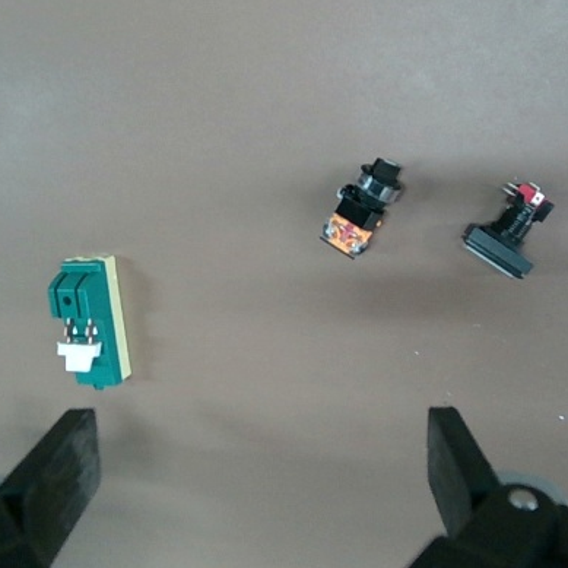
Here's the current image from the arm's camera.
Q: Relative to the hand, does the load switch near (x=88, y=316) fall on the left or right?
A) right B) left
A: B
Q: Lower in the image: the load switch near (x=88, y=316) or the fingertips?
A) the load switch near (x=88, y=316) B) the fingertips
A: B
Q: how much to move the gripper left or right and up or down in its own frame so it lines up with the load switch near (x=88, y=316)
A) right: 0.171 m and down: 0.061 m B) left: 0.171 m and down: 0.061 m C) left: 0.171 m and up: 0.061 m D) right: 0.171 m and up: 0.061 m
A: B
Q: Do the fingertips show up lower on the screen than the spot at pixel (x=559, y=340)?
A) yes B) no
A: A
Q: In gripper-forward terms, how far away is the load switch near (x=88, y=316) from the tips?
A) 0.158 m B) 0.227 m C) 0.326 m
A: C
